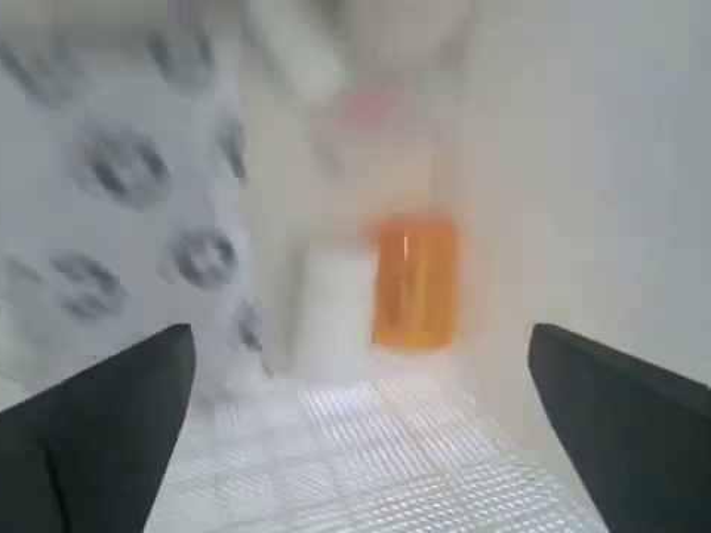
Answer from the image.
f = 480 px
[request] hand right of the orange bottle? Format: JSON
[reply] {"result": false}
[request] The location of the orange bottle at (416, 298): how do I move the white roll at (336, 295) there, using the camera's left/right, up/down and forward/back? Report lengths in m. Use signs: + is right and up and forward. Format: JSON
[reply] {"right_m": 0.039, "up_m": -0.002, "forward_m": 0.001}
